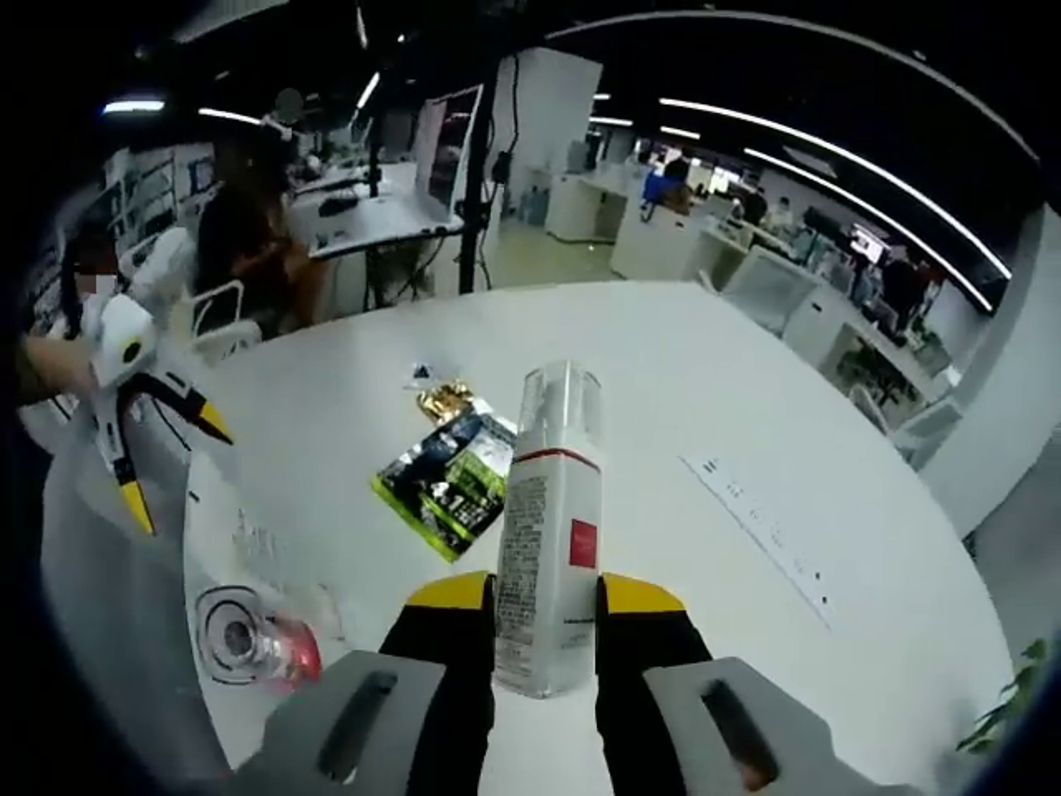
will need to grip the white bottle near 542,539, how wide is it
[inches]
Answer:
1.2 in
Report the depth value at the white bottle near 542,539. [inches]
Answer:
4.0 in
